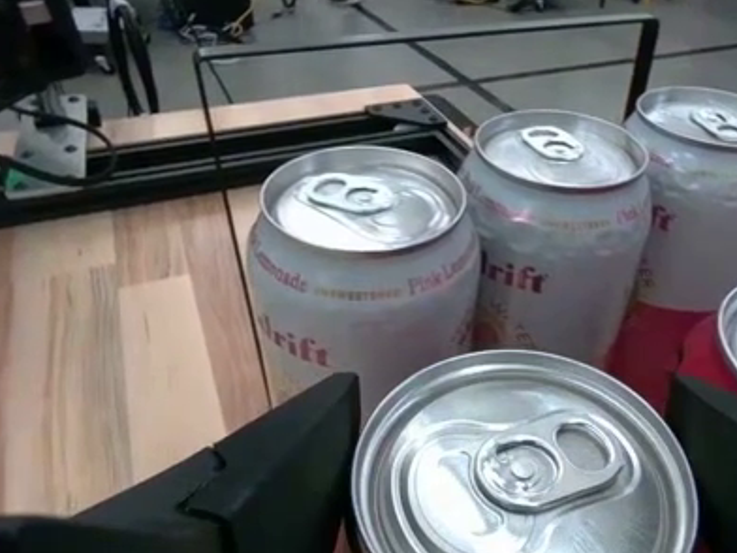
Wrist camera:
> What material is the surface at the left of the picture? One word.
Wood
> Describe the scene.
A black gripper is positioned around a shiny-topped drink can, with several pale cans with pink lettering standing behind it. They are next to a light wooden work surface with a black metal rail and a thin dark frame. A grey floor with dark lines and some cables is visible in the background.
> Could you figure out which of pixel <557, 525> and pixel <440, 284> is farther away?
I think pixel <440, 284>.
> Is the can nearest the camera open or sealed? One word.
Sealed
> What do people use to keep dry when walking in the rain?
An umbrella or raincoat
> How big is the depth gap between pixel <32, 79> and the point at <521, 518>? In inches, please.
9.0 inches farther.
